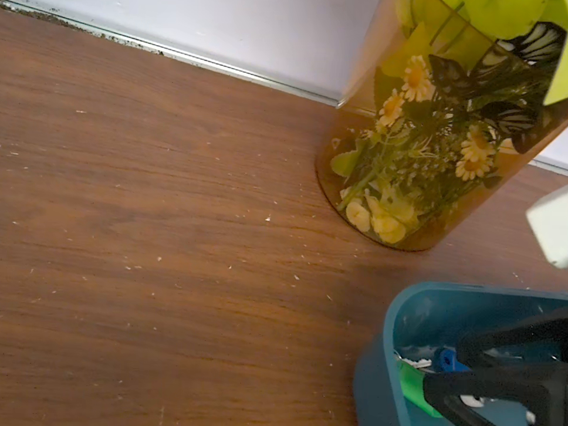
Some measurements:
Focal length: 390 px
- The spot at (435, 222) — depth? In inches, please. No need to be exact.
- 12 inches
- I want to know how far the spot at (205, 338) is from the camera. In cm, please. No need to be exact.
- 24 centimetres
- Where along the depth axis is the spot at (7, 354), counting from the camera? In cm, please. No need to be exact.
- 20 centimetres
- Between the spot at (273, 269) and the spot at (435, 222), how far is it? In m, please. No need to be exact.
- 0.14 metres
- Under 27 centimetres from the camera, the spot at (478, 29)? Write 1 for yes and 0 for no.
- 1
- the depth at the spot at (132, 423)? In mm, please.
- 201 millimetres
